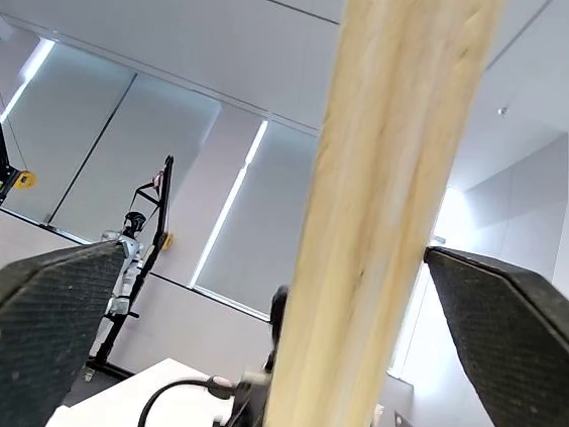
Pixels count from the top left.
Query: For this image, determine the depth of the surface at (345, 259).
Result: 0.087 m
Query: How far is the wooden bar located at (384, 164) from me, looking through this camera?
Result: 0.083 m
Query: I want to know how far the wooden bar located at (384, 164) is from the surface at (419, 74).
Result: 0.023 m
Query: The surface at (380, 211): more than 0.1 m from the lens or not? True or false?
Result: false
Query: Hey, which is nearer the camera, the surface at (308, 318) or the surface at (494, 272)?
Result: the surface at (494, 272)
